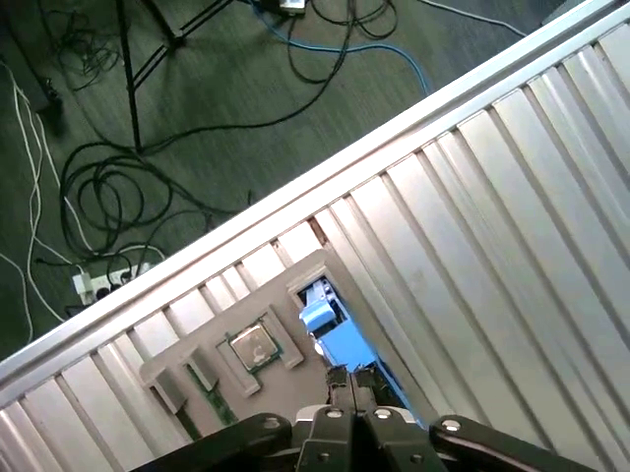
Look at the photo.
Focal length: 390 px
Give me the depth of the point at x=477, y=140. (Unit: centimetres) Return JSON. {"value_cm": 36.7}
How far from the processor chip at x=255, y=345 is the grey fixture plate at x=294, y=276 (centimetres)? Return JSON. {"value_cm": 7.0}
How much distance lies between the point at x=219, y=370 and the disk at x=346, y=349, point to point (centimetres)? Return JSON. {"value_cm": 18.9}
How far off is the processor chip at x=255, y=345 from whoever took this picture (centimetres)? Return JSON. {"value_cm": 34.4}
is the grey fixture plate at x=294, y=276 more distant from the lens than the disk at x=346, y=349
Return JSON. {"value": true}
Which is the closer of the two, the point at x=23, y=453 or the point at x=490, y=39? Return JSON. {"value": "point at x=23, y=453"}
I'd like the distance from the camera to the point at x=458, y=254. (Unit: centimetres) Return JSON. {"value_cm": 36.8}
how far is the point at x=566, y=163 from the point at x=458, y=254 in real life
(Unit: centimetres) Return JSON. {"value_cm": 13.7}
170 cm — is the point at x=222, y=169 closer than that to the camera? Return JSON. {"value": true}
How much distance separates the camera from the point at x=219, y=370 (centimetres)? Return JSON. {"value_cm": 35.2}
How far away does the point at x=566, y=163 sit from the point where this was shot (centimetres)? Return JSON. {"value_cm": 37.0}
